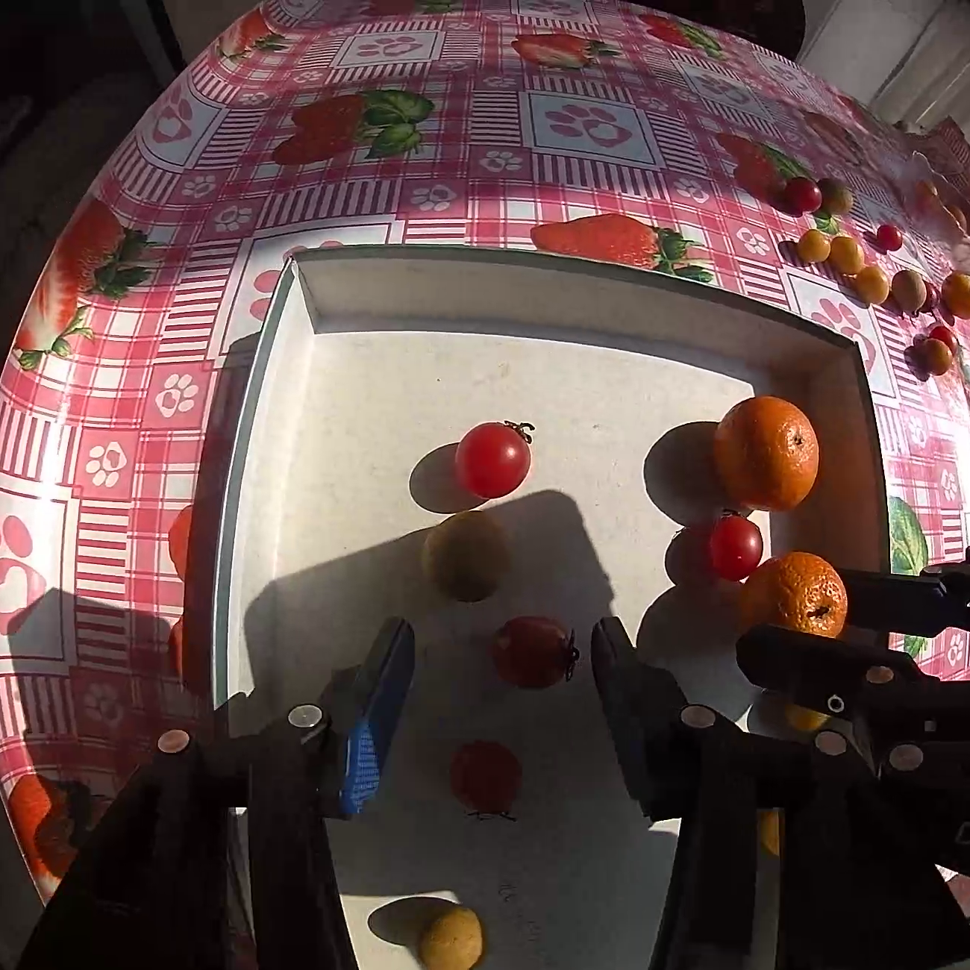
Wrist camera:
The shaded red tomato is approximately 2.3 centimetres in width.
Between the white tray and the shaded red tomato, the greater distance from the camera belongs to the white tray.
